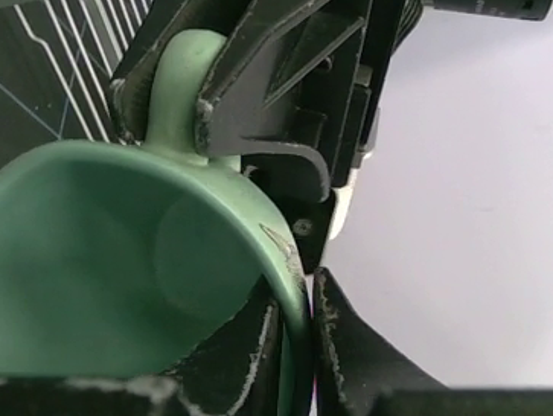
What depth would a depth sensor at the camera report for the surface at [543, 182]? I need it in mm. Return JSON.
=> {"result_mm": 821}
What's the distance to the surface at [305, 241] from the camera position? I need it in mm. Return JSON.
=> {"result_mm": 251}
Determine the distance from the surface at [107, 300] to the surface at [305, 241]. I need it in mm. Return JSON.
=> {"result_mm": 100}
Please report the distance between the lens and the surface at [523, 99]. I need it in mm. Return JSON.
=> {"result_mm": 881}
Is the surface at [107, 300] or is the surface at [509, 172] the farther one from the camera? Return JSON.
=> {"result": "surface at [509, 172]"}
